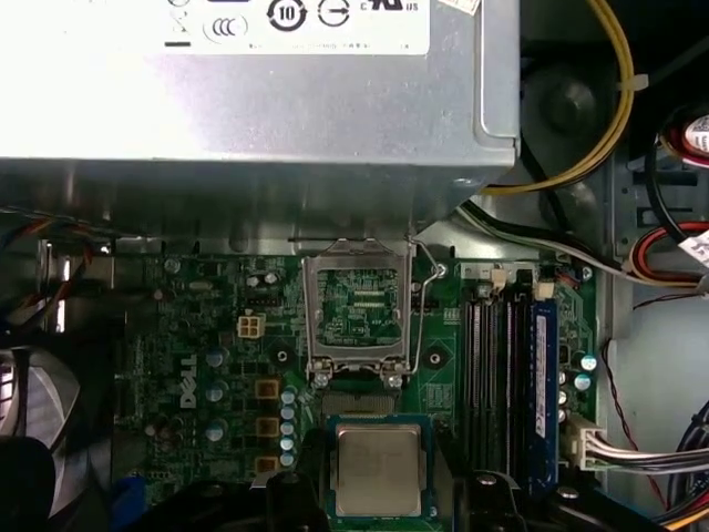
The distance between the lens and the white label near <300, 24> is seventy-six millimetres.
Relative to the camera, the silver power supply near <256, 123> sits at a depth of seventy-six millimetres.
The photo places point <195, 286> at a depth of two hundred seventeen millimetres.
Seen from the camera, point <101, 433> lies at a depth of one hundred sixty-four millimetres.
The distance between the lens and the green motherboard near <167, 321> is two hundred seventeen millimetres.
